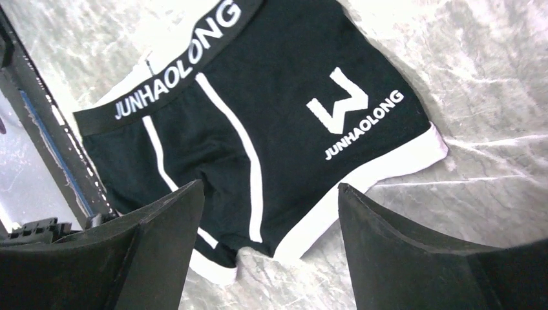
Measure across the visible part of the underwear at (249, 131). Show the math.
Real span ≈ 18.4 cm
Edges: (189, 43), (321, 234)
Span in pixels = sqrt((321 - 189)^2 + (234 - 43)^2) = 232 px
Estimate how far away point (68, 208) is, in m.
0.456
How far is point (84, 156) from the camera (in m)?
0.385
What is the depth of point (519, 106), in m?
0.138
